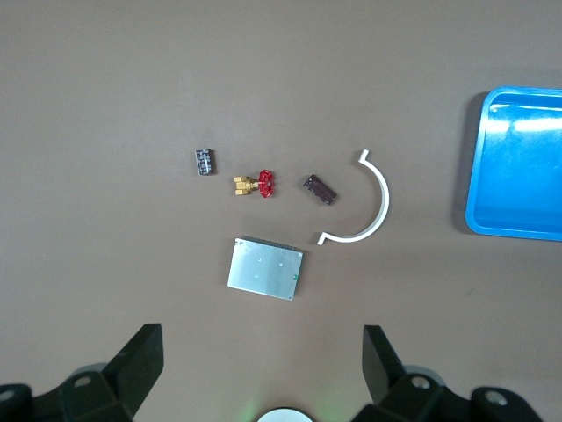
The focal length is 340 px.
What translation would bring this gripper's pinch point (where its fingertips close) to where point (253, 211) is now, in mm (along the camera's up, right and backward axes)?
(69, -50, -512)

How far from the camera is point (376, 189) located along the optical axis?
0.657 m

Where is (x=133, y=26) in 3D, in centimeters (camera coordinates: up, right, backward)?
(35.6, -28.6, -63.9)

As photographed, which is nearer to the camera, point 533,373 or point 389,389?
point 389,389

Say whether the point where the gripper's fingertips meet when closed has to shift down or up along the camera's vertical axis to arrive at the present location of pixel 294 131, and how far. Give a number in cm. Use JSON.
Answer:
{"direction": "up", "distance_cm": 22.1}

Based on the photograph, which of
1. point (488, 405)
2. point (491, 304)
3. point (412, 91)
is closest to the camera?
point (488, 405)

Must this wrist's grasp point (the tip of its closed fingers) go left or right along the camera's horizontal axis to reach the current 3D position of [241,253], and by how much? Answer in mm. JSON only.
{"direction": "left", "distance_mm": 72}

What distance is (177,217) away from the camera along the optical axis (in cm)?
68.7

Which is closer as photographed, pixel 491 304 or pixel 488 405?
pixel 488 405

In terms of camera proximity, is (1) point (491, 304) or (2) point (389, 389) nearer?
(2) point (389, 389)

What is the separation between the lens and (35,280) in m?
0.724

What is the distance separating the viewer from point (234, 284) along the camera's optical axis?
2.183 feet

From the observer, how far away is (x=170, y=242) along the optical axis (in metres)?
0.695

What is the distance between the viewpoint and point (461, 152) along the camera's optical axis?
63.8cm

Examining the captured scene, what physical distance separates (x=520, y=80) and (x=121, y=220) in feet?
2.652

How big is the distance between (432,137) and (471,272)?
277 mm

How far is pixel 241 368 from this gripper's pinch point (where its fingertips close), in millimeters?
628

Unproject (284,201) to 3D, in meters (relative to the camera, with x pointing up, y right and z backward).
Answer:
(0.025, 0.001, -0.670)

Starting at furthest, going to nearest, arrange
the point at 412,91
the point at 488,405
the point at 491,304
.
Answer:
the point at 491,304 > the point at 412,91 > the point at 488,405

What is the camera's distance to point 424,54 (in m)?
0.617

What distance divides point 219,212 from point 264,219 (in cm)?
9.1

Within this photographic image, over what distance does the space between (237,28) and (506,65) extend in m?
0.495

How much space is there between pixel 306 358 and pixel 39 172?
67.3 cm

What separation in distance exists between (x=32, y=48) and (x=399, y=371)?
0.843 metres

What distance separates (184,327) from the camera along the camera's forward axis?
0.720 metres

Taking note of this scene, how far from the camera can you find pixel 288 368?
720 millimetres

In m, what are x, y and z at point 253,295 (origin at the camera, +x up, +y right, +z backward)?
(-0.167, -0.063, -0.701)
